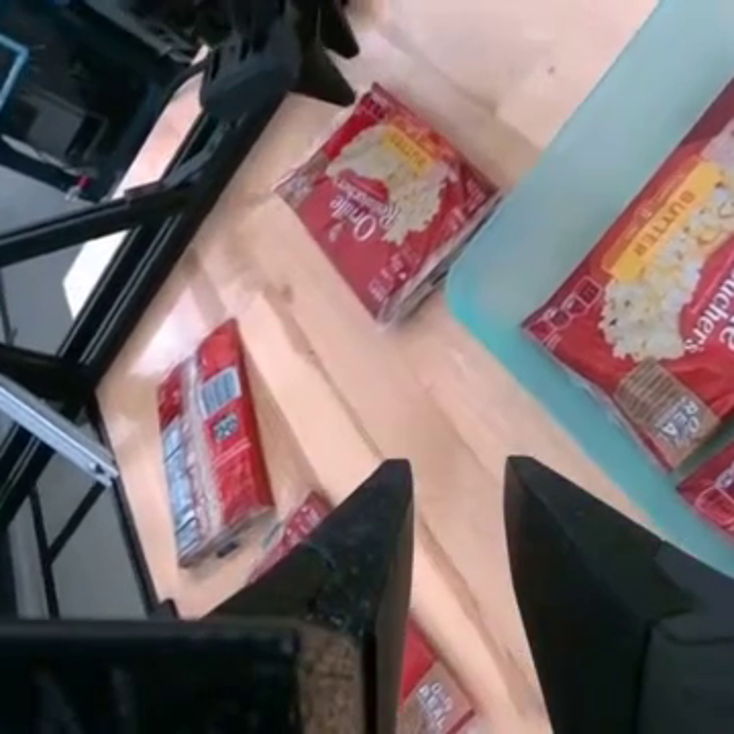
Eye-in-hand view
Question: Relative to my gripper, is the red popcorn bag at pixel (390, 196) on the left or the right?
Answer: left

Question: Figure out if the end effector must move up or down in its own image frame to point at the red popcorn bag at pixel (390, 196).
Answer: up

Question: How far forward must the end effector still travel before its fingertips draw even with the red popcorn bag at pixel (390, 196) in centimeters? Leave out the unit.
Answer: 32.6

